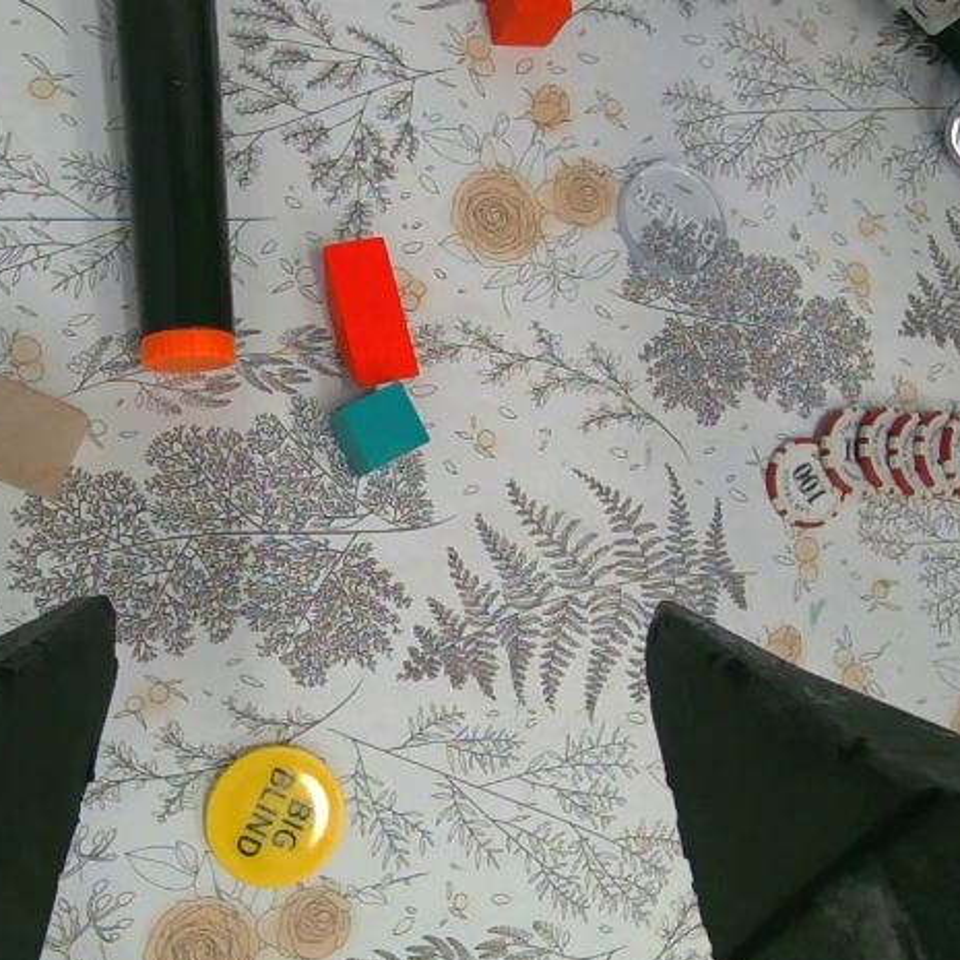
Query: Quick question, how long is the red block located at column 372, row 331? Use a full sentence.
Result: Lengthwise, the red block located at column 372, row 331 comes in at around 5.5 cm.
